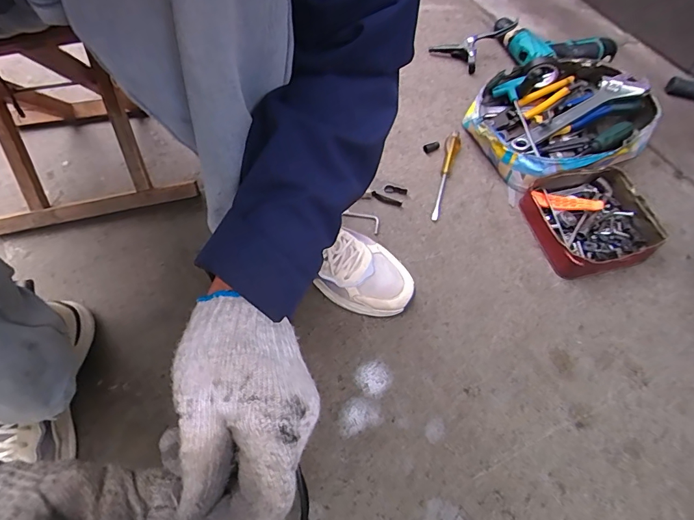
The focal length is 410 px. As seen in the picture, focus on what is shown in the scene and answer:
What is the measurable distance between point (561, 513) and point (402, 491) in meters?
0.177

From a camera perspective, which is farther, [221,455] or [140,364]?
[140,364]

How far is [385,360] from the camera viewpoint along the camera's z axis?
0.547m

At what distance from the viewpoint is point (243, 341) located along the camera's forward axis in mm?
242

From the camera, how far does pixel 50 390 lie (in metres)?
0.389

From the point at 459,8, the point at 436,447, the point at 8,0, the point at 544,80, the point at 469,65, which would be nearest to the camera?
the point at 8,0

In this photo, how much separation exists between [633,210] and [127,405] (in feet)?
2.473

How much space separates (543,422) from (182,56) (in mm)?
536

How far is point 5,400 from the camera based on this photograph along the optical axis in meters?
0.351

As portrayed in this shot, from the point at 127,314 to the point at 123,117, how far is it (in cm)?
28.8

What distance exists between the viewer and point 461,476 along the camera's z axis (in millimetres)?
478

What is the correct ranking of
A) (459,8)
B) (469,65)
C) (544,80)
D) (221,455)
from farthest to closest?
1. (459,8)
2. (469,65)
3. (544,80)
4. (221,455)

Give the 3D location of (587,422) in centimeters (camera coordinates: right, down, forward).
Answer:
(29.4, 19.9, 50.4)

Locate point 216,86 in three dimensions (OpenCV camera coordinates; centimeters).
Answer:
(-7.9, -10.5, 24.8)

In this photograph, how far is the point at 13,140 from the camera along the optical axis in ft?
1.935

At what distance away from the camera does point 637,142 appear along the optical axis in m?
0.692

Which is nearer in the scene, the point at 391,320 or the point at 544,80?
the point at 391,320

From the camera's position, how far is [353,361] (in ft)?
1.801

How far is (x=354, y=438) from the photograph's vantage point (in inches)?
19.67

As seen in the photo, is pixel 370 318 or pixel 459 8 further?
pixel 459 8

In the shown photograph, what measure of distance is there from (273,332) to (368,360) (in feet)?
1.032

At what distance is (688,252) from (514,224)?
0.240 metres

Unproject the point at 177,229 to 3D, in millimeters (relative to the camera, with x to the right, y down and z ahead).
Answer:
(-261, -48, 635)
